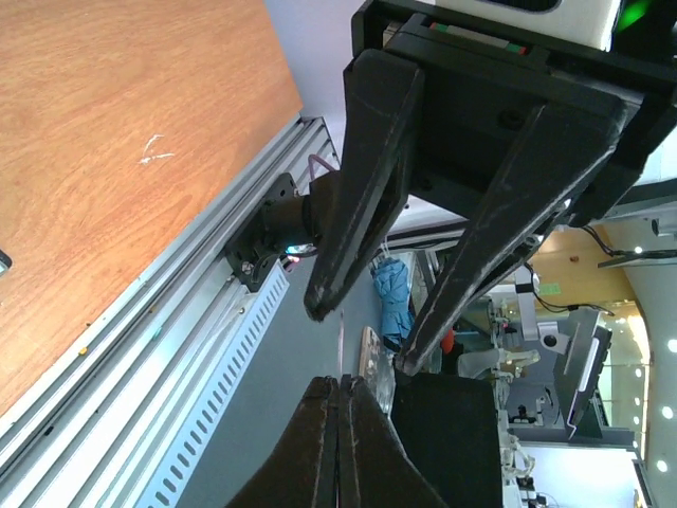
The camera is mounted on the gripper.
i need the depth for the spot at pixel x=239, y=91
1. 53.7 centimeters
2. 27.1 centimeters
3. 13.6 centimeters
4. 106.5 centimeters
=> 1
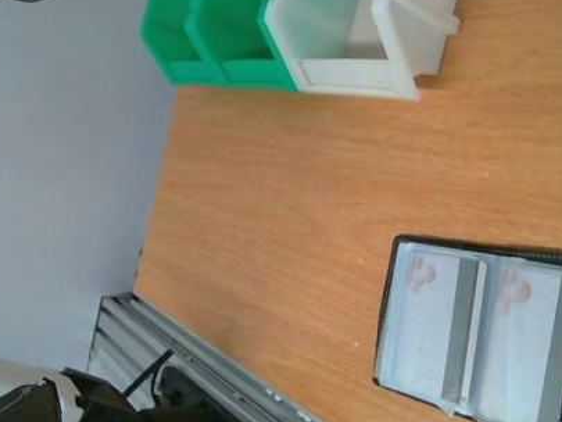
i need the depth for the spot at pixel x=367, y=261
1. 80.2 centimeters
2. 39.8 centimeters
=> 2
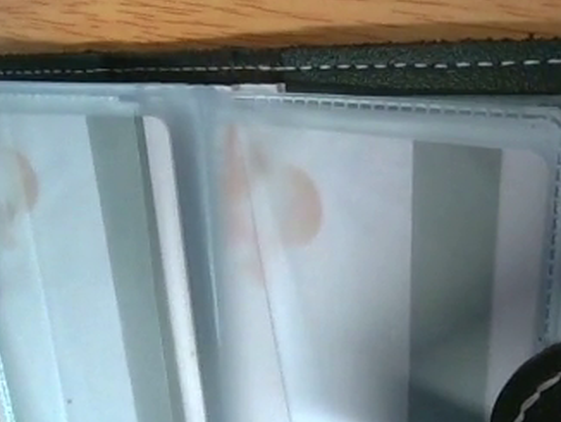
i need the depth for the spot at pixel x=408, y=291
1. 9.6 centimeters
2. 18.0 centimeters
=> 1
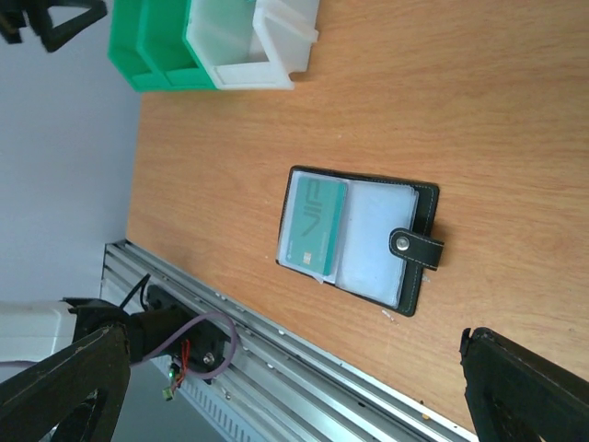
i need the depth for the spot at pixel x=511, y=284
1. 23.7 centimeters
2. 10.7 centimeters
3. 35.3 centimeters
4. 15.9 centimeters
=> 1
